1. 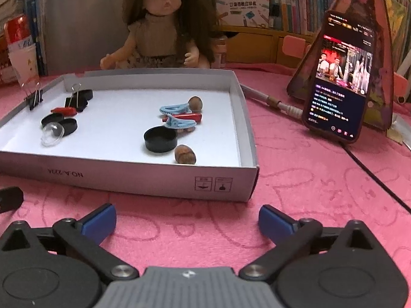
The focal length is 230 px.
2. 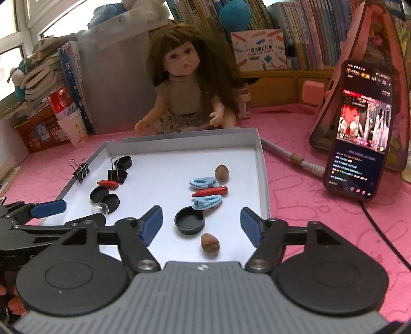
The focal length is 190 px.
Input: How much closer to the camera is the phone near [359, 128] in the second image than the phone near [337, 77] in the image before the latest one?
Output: 0.055 m
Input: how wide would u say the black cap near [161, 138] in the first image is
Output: about 0.033 m
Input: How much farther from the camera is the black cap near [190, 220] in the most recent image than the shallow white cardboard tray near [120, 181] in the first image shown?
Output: 0.045 m
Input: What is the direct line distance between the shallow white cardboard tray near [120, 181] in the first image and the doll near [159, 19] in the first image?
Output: about 0.323 m
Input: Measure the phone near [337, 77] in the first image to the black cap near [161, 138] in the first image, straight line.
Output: about 0.224 m
